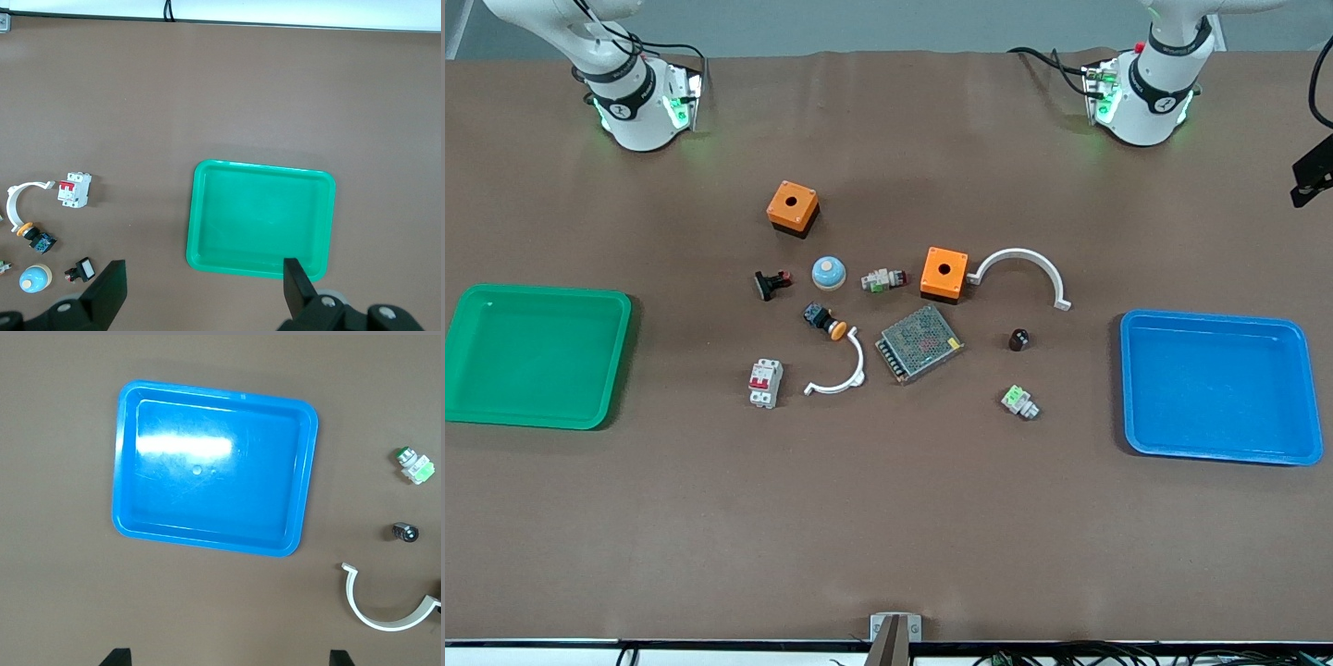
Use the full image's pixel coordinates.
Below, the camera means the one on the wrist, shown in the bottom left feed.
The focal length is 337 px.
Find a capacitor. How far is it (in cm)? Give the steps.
Position in the image: (405, 532)
Opposite edges: (391, 529), (418, 536)
Size in the image = sqrt((418 - 391)^2 + (536 - 529)^2) = 28 px
Physical size: about 4.5 cm
Distance = focal length * physical size / size in the image = 337 * 4.5 / 28 = 54.2 cm
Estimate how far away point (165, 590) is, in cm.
63.7
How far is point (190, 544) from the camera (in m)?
0.59
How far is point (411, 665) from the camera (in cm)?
65.2
